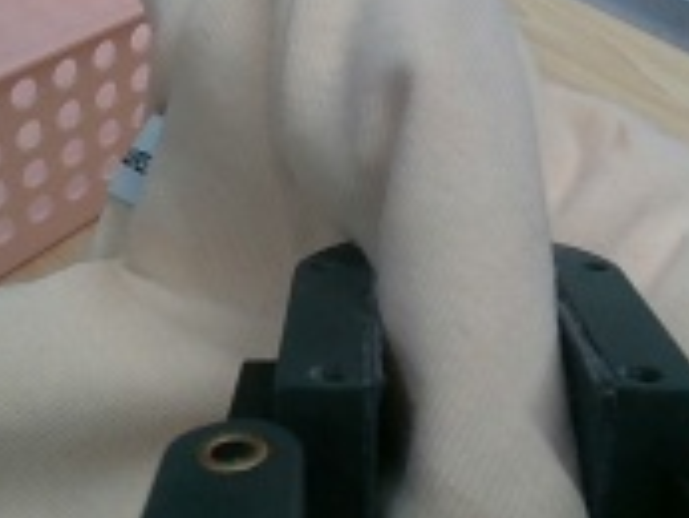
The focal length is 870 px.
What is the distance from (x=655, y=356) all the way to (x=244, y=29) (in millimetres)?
75

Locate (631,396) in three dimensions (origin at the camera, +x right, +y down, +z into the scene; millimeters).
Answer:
(24, 12, 72)

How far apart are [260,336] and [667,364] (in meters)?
0.067

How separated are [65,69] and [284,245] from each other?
164 millimetres

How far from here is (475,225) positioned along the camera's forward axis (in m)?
0.087

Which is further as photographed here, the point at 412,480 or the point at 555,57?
the point at 555,57

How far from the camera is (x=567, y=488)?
0.248 ft

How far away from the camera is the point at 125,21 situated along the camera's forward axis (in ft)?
0.884

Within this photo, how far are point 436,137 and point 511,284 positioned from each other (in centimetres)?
1.8

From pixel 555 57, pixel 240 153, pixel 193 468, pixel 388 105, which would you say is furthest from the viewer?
pixel 555 57

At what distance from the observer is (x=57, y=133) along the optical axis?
0.275 meters

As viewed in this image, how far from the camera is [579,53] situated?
444mm

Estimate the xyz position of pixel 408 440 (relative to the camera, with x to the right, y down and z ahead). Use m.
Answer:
(0.006, 0.017, 0.081)

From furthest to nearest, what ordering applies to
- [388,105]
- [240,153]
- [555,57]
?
[555,57]
[240,153]
[388,105]

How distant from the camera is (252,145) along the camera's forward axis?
12.6cm

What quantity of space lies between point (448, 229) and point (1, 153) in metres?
0.208

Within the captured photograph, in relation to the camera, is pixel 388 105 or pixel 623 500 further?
pixel 388 105

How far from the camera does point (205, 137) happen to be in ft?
0.430

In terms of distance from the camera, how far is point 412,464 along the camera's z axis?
79mm

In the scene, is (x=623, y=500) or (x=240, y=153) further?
(x=240, y=153)

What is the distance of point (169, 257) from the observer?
0.139 metres

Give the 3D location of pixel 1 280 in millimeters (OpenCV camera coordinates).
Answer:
(-114, 7, 294)
